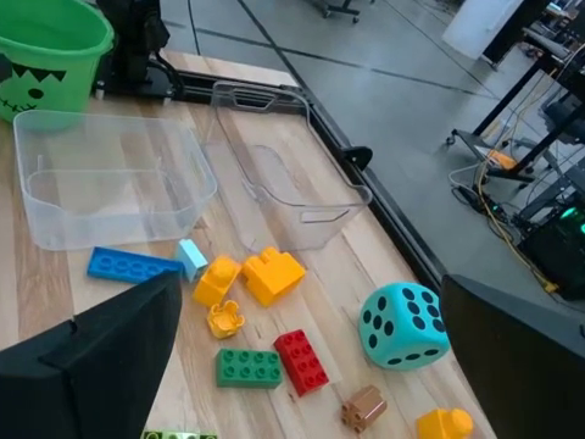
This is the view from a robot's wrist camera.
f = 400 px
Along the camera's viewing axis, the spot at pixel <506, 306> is 8.5 cm out.
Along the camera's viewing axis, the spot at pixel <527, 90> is 368.2 cm out.
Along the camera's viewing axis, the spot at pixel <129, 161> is 54.6 cm out.
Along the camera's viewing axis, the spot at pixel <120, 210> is 48.2 cm out.
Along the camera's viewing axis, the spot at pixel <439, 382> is 52.1 cm out.
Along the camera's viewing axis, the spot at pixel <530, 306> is 8.6 cm out.
